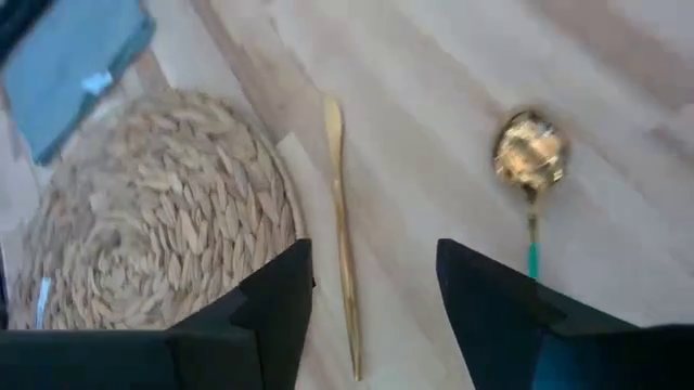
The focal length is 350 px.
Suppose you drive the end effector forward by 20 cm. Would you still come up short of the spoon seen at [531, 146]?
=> No.
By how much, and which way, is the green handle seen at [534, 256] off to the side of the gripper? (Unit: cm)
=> Right 10.1 cm.
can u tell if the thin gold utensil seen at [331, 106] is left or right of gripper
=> Left.
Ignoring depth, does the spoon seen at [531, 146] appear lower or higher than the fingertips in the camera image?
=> Higher.
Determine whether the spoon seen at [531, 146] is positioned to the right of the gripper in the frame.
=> Yes.
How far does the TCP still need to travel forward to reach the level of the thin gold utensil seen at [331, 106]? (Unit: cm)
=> About 20.1 cm.
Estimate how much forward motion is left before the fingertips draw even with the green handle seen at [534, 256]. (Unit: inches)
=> About 3.4 in.
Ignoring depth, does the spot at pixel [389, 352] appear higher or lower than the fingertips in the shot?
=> Lower.
